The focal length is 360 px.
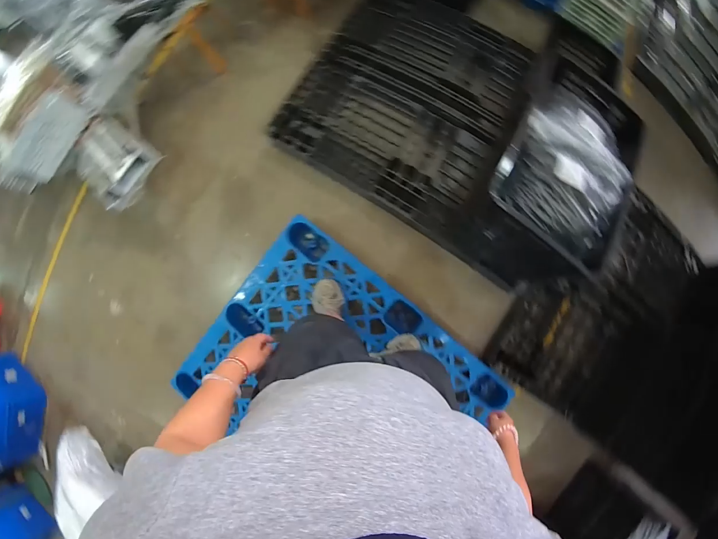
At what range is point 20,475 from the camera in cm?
142.7

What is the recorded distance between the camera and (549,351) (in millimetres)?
1313

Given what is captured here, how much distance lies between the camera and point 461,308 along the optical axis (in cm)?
138.0

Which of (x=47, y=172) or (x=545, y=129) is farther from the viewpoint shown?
(x=47, y=172)

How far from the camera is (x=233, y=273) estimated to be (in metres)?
1.62

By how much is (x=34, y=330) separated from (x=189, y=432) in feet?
8.04

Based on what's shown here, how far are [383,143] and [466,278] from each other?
0.63m

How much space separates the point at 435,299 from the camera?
1.43m

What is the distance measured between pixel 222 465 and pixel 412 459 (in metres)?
0.13

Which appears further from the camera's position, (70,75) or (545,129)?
(70,75)

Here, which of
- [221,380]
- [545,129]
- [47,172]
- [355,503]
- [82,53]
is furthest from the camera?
[47,172]

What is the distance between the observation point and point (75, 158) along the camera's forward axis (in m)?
1.20

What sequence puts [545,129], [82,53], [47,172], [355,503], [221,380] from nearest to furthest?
[355,503], [221,380], [545,129], [82,53], [47,172]

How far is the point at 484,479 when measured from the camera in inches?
8.85

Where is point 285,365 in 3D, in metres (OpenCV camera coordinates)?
(-0.114, 0.154, 0.548)

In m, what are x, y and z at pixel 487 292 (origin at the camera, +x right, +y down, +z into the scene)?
(0.514, 0.093, 1.346)

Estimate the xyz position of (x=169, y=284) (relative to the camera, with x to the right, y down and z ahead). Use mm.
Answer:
(-978, 84, 1667)

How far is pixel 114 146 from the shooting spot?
1.20 meters

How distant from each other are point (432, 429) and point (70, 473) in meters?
2.02

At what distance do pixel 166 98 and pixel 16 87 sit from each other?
0.83 m

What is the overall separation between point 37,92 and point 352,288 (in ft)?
5.02

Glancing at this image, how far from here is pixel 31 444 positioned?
4.975ft

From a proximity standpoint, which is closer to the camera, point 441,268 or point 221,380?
point 221,380
